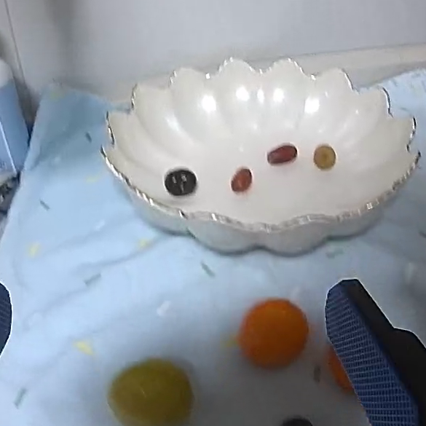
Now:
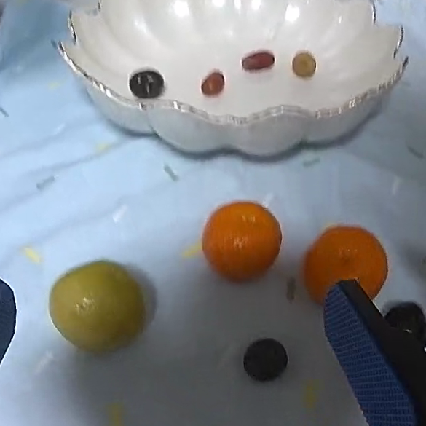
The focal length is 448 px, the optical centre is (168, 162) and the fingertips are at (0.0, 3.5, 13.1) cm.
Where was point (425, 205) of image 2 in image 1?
out of view
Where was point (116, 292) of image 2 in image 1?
[168, 386]
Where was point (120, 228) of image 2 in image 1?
[164, 322]
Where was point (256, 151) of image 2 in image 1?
[285, 249]
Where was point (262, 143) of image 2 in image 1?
[290, 244]
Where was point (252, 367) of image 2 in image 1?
out of view
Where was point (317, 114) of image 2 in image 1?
[339, 218]
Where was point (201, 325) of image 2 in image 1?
[239, 408]
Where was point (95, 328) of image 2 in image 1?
[147, 414]
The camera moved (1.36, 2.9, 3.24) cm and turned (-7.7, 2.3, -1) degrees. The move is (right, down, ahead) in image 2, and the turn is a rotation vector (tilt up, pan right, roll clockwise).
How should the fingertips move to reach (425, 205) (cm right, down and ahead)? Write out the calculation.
Same point in image 1: out of view, so can't triangulate
Depth ≈ 27.5 cm
Right of the camera ≈ 18.0 cm
Down from the camera ≈ 3.0 cm
Offset = (right, down, depth) - fingertips = (18.0, 3.0, 27.5) - (0.0, 3.5, 13.1) = (18.0, -0.5, 14.4) cm
If I closed now, would that point be between the fingertips? no
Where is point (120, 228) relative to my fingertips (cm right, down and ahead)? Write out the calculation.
Same point in image 1: (164, 322)
Lens distortion: too large to triangulate
Depth ≈ 28.2 cm
Right of the camera = (x - centre x) × depth / focal length = (120 - 168) × 28.2 / 448 = -3.0 cm
Down from the camera = (y - centre y) × depth / focal length = (228 - 162) × 28.2 / 448 = 4.2 cm
Offset = (right, down, depth) - fingertips = (-3.0, 4.2, 28.2) - (0.0, 3.5, 13.1) = (-3.0, 0.7, 15.1) cm
If I closed now, would that point be between the fingertips? no
